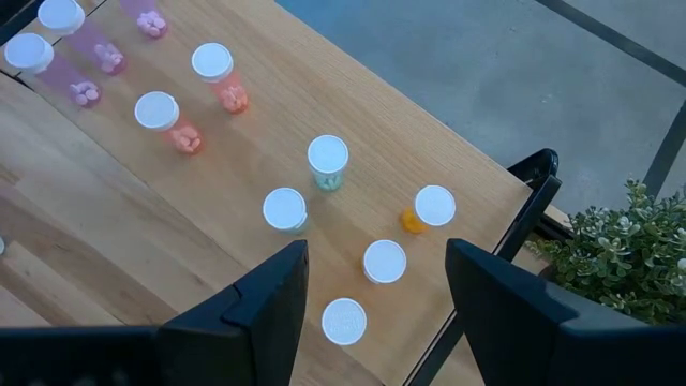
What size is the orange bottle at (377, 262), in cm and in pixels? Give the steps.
Physical size ≈ 2.7 cm
Edge pixels: (362, 262), (406, 262)
Size in pixels = 406 − 362 = 44 px
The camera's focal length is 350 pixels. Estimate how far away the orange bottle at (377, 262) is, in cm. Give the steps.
Depth = focal length × physical size / size in pixels = 350 × 2.7 / 44 = 21.5 cm
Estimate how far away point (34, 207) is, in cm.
40.4
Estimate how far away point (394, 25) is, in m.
1.46
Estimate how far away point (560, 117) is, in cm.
143.9
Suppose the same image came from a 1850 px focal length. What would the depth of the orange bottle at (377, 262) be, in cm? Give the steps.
Depth = focal length × physical size / size in pixels = 1850 × 2.7 / 44 = 113.5 cm
